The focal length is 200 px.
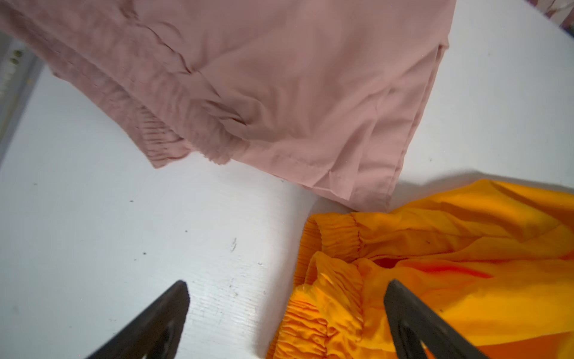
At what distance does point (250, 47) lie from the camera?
0.149m

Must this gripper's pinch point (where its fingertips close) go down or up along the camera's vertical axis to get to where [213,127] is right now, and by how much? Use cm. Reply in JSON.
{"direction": "up", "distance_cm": 8.2}

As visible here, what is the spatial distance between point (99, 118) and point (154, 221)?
90 mm

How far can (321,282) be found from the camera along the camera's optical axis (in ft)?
0.458

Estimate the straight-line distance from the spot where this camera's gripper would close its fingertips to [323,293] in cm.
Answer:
5.4

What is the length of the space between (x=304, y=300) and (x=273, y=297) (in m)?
0.060

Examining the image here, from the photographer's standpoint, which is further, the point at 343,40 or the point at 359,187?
the point at 359,187

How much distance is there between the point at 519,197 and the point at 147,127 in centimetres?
38.6

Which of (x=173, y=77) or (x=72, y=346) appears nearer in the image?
(x=173, y=77)

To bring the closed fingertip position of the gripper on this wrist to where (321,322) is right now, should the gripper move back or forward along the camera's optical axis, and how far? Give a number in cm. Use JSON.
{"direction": "forward", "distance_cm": 5.4}

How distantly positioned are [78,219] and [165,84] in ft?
0.422

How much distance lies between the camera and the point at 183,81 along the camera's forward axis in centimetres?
13.7

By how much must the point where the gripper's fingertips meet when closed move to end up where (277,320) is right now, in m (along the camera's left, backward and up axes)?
(0.008, -0.103, -0.082)

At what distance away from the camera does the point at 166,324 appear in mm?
79

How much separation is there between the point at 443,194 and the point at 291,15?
0.744 ft

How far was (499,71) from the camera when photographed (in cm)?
24.4

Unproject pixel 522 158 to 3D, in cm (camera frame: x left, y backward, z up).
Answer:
(-29.8, -25.4, 1.9)

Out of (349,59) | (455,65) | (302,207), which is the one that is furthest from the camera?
(455,65)

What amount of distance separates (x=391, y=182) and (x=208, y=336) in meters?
0.222

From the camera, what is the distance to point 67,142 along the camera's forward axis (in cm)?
16.1

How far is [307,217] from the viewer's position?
0.201 metres

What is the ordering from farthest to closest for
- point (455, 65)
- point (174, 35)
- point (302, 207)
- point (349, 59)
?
point (455, 65) → point (302, 207) → point (349, 59) → point (174, 35)

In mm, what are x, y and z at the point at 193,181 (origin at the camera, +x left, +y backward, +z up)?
(82, -180, -5)

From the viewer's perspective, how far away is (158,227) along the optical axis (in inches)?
6.90

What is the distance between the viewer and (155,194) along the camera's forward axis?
0.572 ft

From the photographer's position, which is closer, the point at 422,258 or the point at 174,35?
the point at 174,35

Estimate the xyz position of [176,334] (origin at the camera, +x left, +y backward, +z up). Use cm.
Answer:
(4.6, -8.6, -6.3)
